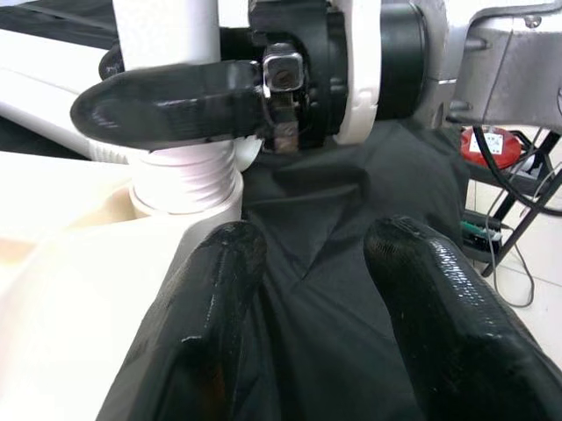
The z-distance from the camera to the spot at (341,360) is six inches.
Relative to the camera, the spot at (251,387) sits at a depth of five inches.
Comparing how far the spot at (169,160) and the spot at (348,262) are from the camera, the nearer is the spot at (169,160).
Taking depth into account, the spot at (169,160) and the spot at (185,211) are one inch apart.
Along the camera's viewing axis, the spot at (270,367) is six inches out.
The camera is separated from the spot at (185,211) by six inches.
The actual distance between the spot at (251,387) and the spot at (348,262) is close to three inches.
